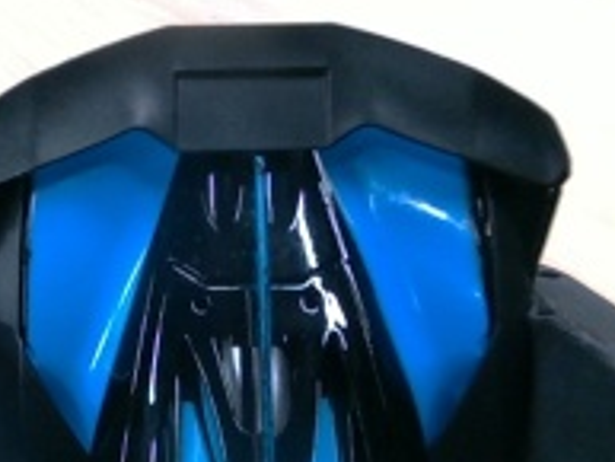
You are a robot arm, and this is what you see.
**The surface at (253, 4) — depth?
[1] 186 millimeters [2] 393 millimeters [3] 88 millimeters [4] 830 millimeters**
[2]

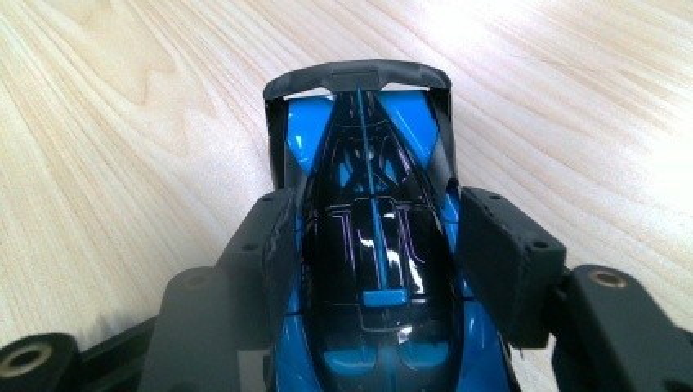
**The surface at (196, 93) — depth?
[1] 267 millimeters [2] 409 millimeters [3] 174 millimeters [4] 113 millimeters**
[3]

